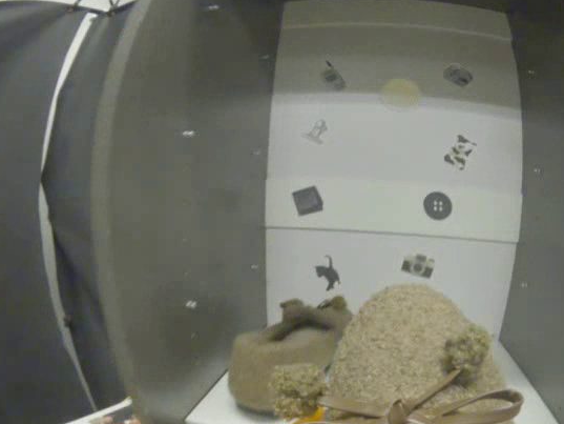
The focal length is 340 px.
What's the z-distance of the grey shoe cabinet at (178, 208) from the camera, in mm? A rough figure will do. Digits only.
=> 284
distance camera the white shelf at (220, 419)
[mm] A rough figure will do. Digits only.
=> 243
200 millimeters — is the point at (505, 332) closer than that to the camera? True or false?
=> False
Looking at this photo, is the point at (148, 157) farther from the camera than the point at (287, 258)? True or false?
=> False
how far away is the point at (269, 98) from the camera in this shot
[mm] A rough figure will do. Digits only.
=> 477
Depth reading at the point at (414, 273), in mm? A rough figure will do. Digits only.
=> 428
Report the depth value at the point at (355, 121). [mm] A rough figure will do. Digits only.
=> 454
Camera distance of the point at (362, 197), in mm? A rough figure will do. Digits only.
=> 447
